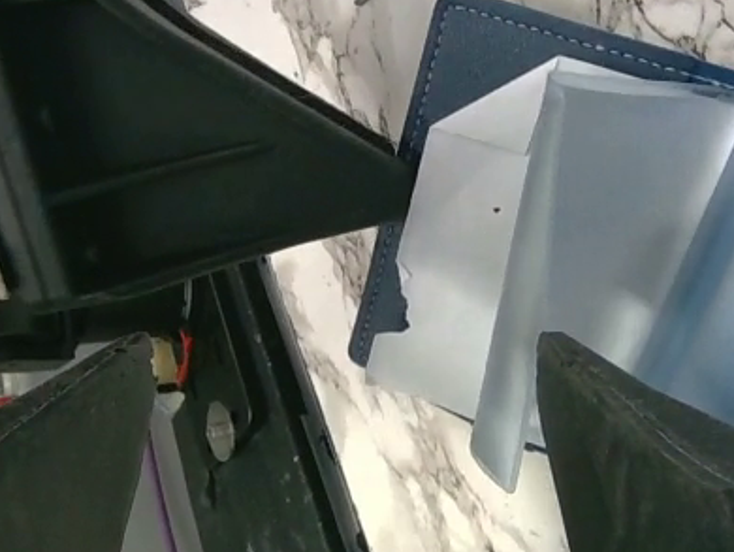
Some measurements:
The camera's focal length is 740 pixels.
| depth excess of pixel x=230, y=196 over pixel x=19, y=537 (inches) | 2.8 |
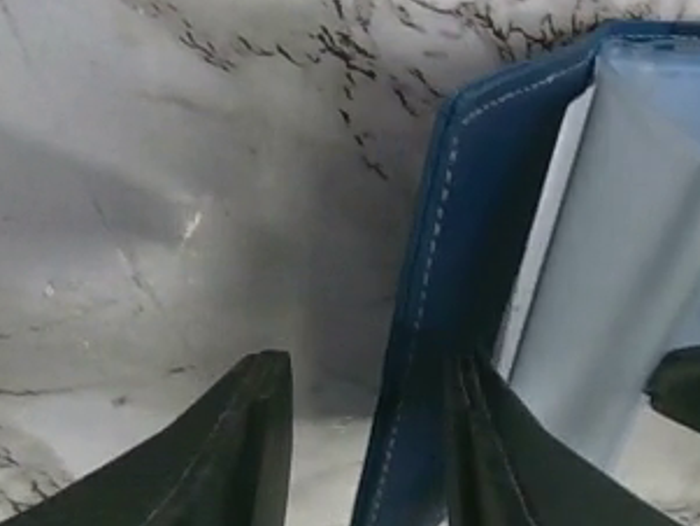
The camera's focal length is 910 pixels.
| depth excess of pixel x=663, y=175 over pixel x=63, y=103 (inches) | 1.5 |
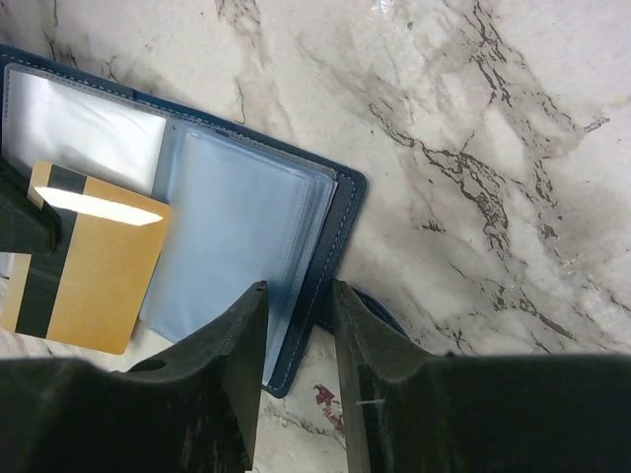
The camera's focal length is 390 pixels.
| depth excess of pixel x=204, y=21 over pixel x=561, y=39 (inches) | 1.5 |
